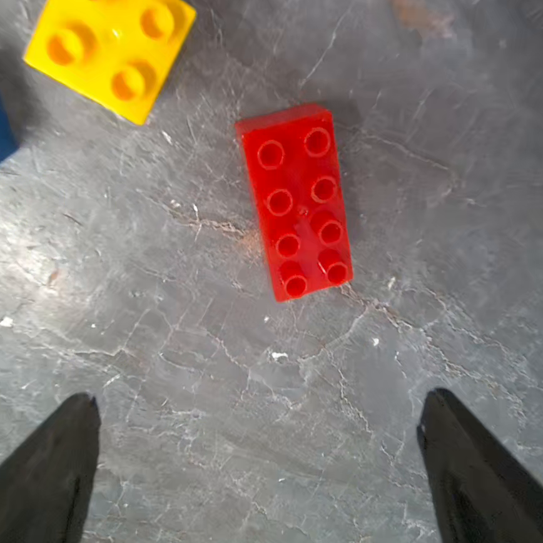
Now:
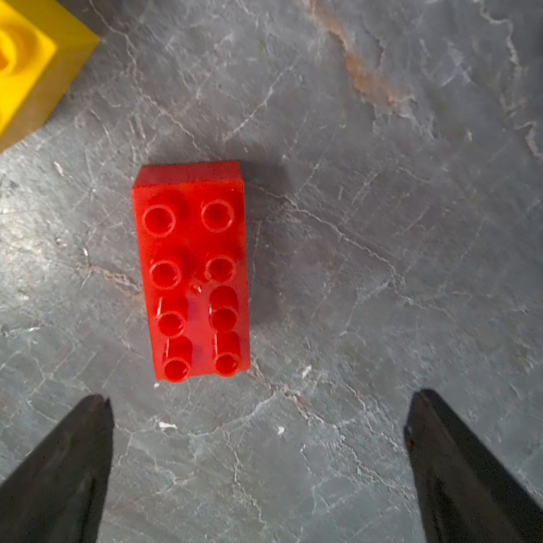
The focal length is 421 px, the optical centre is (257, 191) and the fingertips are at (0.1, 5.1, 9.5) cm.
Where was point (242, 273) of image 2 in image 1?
[339, 191]
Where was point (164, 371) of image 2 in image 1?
[287, 290]
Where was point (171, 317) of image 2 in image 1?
[288, 239]
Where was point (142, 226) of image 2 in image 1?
[257, 163]
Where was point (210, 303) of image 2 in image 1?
[316, 222]
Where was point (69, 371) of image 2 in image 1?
[191, 320]
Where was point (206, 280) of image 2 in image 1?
[312, 202]
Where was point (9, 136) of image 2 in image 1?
[158, 98]
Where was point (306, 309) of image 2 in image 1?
[385, 226]
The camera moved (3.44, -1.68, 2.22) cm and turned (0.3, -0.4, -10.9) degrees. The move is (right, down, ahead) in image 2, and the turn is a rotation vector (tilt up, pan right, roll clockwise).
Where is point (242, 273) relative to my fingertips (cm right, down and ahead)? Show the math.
In image 1: (339, 191)
Lens distortion: small
Corrected for the turn = (339, 191) rotated by (-0.3, 0.4, 10.9) degrees = (340, 209)
Shift in x = 340 - 242 = 98 px
Pixels from centre = 340 - 257 = 83 px
Depth = (focal length * move right - pixels from centre * move ahead) / shift = (421 * 3.44 - 83 * 2.22) / 98 = (1448.24 - 184.26) / 98 = 1263.98 / 98 = 12.9 cm
Right of the camera ≈ -0.5 cm
Down from the camera ≈ 2.3 cm
Offset = (right, down, depth) - fingertips = (-0.5, 2.3, 12.9) - (0.1, 5.1, 9.5) = (-0.6, -2.8, 3.4) cm
Between the fingers? no
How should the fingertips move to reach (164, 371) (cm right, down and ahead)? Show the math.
In image 1: (287, 290)
Lens distortion: small
Corrected for the turn = (287, 290) rotated by (-0.3, 0.4, 10.9) degrees = (270, 297)
Shift in x = 270 - 164 = 106 px
Pixels from centre = 270 - 257 = 13 px
Depth = (focal length * move right - pixels from centre * move ahead) / shift = (421 * 3.44 - 13 * 2.22) / 106 = (1448.24 - 28.86) / 106 = 1419.38 / 106 = 13.4 cm
Right of the camera ≈ -3.0 cm
Down from the camera ≈ 5.3 cm
Offset = (right, down, depth) - fingertips = (-3.0, 5.3, 13.4) - (0.1, 5.1, 9.5) = (-3.1, 0.2, 3.9) cm
Between the fingers? no
